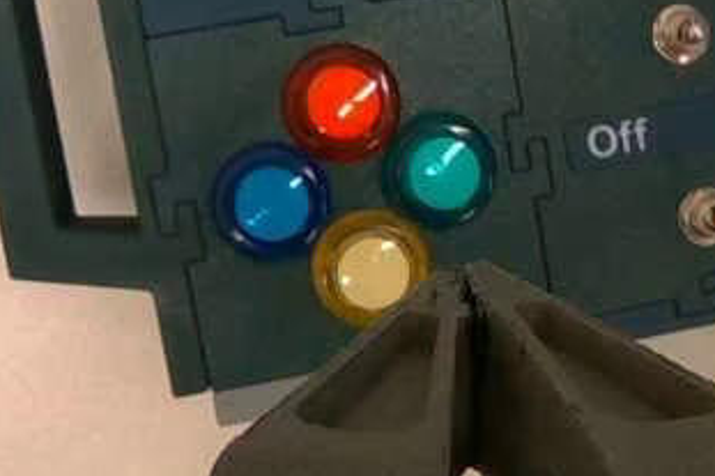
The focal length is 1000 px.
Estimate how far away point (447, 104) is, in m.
0.29
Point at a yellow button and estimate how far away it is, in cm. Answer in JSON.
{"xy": [371, 260], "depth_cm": 27.7}
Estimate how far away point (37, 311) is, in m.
0.36
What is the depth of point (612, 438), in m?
0.09
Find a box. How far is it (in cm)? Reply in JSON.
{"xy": [619, 42], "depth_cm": 29.1}
